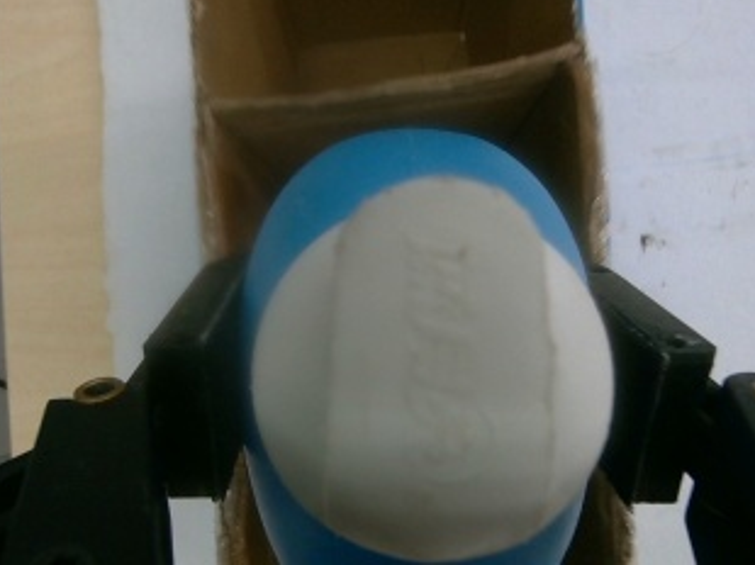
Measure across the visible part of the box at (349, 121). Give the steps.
Actual span ≈ 9.7 cm
Opposite edges: (200, 121), (595, 121)
Span in pixels = 595 − 200 = 395 px
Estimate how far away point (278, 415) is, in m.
0.067
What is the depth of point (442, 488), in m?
0.060
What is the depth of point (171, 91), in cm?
31.4
